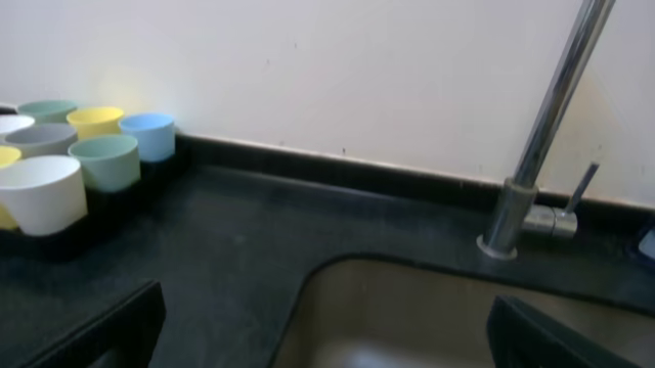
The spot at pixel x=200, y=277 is 0 cm above the counter.
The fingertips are 19 cm off the counter.
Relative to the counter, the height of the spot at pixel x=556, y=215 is 6 cm.
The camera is 27 cm above the counter.
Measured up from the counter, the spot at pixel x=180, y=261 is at 0 cm.
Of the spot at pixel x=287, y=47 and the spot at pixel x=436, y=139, the spot at pixel x=436, y=139 is lower.
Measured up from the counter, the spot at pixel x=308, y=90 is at 14 cm.
